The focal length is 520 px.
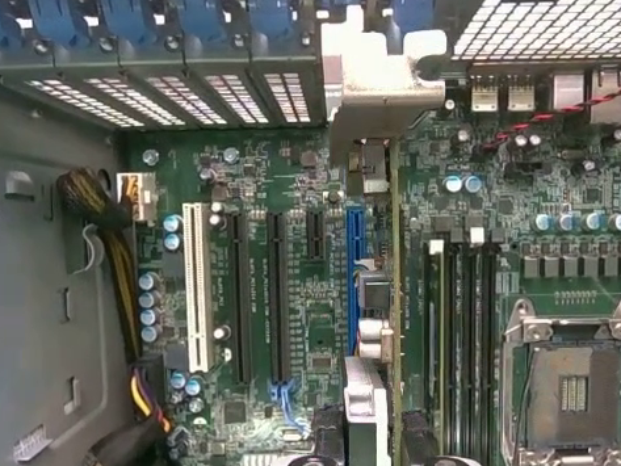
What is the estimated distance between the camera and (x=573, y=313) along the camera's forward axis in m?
0.263

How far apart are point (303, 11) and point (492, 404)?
8.45 inches

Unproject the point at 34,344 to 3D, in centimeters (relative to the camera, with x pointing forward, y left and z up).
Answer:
(19.7, 10.4, -4.2)

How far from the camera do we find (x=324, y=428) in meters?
0.133

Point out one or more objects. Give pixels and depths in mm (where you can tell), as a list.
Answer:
- motherboard (261, 303): 272 mm
- gpu (369, 343)

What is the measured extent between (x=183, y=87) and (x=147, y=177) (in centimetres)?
8.4

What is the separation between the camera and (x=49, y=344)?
20.7 cm

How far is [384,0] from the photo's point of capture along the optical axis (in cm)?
15.4

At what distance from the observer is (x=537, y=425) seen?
0.263 m

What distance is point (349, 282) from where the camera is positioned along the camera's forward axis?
26.7 cm

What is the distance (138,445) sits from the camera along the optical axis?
0.708ft

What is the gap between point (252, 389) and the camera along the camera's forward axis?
27.3 centimetres

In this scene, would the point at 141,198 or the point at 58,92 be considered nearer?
the point at 58,92

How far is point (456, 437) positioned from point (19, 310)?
0.702ft

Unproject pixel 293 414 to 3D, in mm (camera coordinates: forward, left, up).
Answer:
(272, 9, -97)

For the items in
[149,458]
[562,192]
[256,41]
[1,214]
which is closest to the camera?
[256,41]

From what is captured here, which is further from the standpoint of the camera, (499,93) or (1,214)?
(499,93)

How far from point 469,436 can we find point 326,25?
216mm
